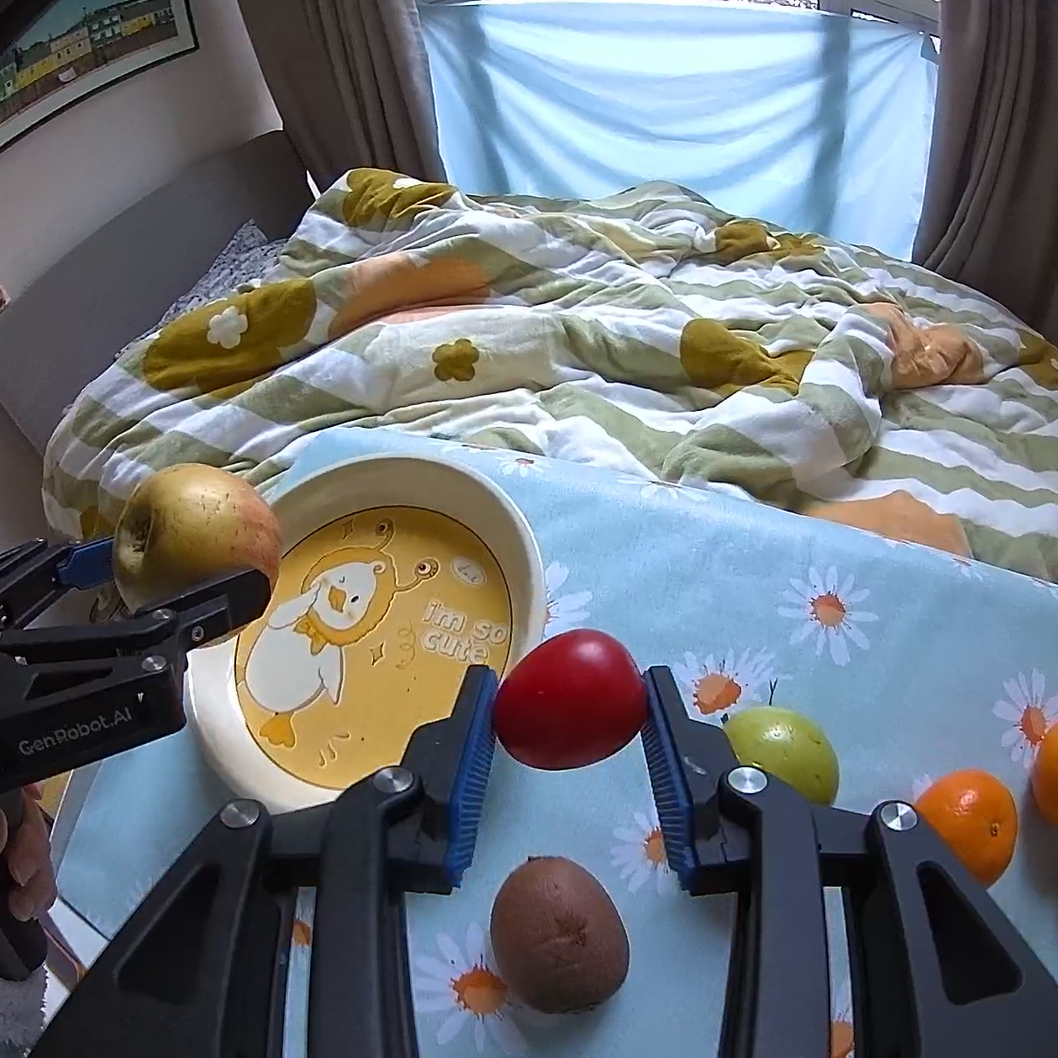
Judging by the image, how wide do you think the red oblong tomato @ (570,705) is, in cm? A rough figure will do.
3 cm

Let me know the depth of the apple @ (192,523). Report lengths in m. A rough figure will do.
0.14 m

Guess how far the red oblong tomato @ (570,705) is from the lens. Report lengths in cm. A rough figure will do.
10 cm

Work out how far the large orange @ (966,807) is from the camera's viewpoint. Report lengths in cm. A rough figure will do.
14 cm

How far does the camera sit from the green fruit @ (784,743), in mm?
160 mm

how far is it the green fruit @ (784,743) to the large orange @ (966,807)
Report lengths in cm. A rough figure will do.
9 cm

